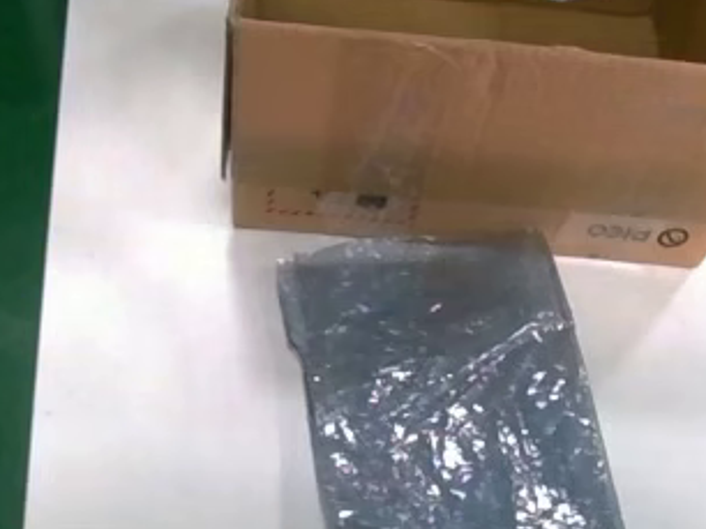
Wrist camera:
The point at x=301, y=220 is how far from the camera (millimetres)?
573 mm

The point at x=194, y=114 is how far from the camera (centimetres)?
63.2 cm

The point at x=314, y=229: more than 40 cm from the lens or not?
yes

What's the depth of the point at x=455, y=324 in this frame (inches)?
21.2 in

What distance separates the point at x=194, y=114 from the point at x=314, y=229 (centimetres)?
12.8 cm

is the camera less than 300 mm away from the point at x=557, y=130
no

